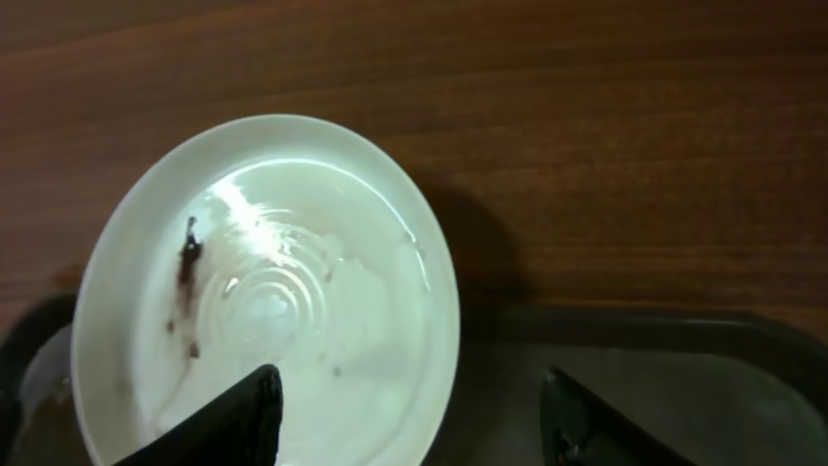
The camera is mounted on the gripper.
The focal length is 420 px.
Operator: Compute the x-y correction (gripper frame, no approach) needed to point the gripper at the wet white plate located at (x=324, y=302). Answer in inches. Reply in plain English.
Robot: To center the wet white plate located at (x=324, y=302) on the tool axis, the gripper moves 1.5 in left and 1.4 in down.
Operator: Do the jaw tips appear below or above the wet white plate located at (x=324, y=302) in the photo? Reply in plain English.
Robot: The jaw tips appear below the wet white plate located at (x=324, y=302) in the photo.
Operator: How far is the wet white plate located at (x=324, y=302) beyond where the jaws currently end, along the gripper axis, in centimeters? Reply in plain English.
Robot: To be level with the wet white plate located at (x=324, y=302), the gripper must still advance 8.6 cm.
